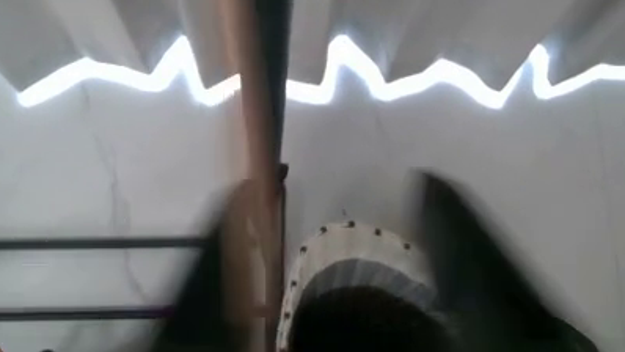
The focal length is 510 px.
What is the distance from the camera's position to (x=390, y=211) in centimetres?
109.7

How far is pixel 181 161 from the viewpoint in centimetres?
108.9

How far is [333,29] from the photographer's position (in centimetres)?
96.2

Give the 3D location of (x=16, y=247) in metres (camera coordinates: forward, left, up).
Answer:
(1.014, 0.610, -0.146)

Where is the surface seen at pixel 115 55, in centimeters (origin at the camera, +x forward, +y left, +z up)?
(105.1, 41.0, 25.0)

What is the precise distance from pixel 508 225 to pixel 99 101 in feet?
3.048

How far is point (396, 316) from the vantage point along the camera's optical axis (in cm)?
91.4

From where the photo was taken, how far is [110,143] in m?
1.083

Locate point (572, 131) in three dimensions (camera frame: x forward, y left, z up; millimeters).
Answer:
(1175, -589, 102)

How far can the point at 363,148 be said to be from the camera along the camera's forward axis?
3.697 feet

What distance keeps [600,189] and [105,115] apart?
3.615 ft

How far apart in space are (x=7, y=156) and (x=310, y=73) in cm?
66.8

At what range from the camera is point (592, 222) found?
3.689ft

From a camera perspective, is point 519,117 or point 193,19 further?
point 519,117

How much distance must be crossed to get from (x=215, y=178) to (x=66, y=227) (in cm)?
32.6

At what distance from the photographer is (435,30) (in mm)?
988

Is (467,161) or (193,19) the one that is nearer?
(193,19)

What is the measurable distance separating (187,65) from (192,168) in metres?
0.228

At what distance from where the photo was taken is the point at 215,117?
3.664ft

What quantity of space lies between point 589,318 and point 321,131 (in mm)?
697
